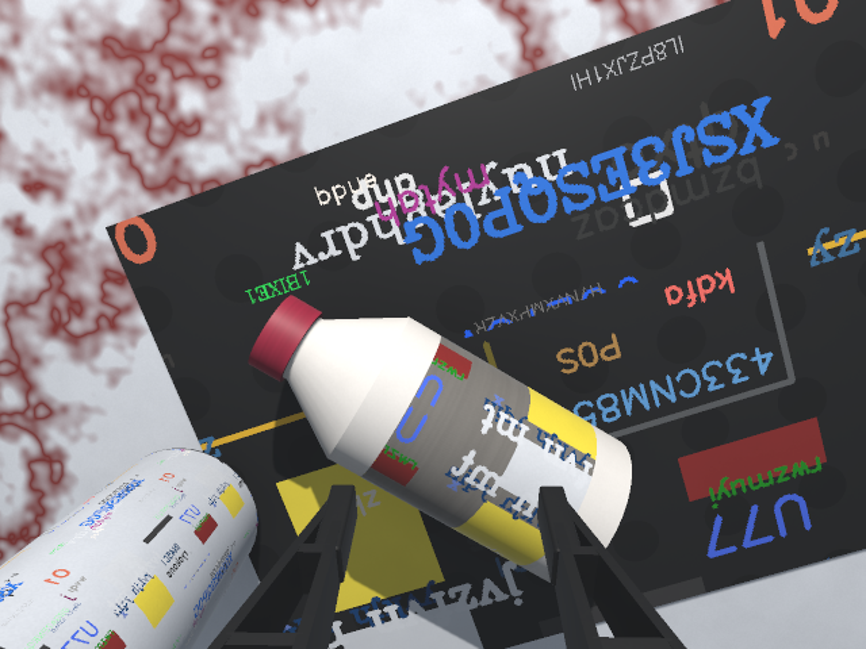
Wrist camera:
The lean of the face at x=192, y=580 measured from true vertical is 0°.
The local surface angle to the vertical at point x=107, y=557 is 0°.
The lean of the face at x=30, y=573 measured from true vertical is 0°.
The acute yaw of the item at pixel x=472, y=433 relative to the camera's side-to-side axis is 31°.
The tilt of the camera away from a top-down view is 10°.
